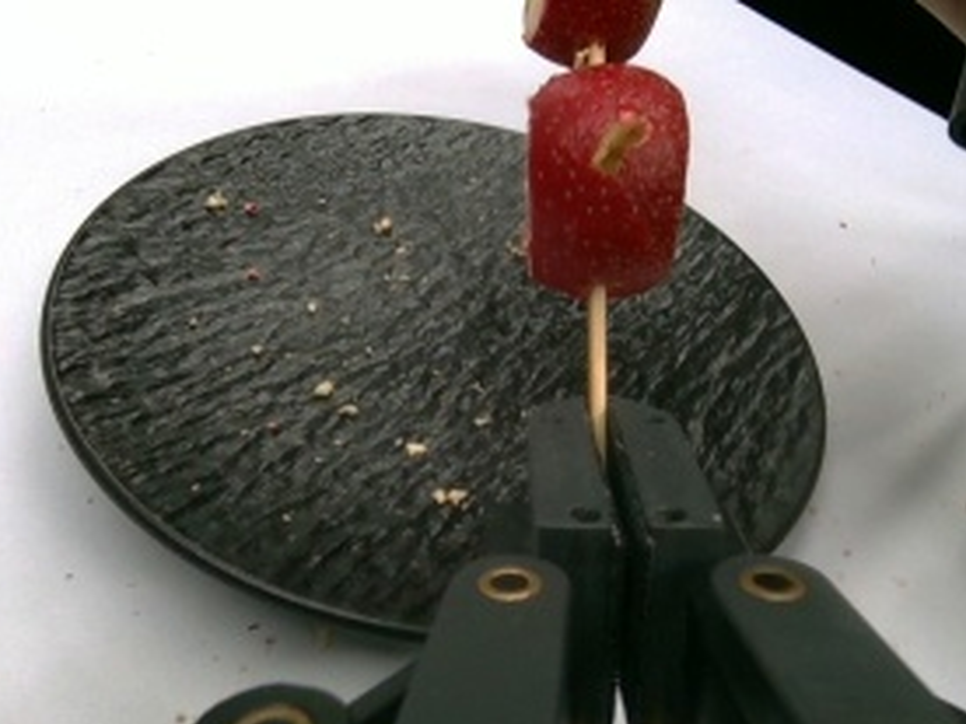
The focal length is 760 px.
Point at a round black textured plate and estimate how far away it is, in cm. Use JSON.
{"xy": [344, 285], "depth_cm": 22.6}
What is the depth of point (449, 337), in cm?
22.2
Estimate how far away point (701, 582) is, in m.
0.075
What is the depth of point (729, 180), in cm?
34.7
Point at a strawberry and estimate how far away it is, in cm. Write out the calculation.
Location: (607, 113)
Endpoints: (609, 64), (609, 295)
Size in pixels = 295 - 64 = 231 px
Physical size: about 2.8 cm
Distance from the camera = focal length * physical size / size in pixels = 760 * 2.8 / 231 = 9.2 cm
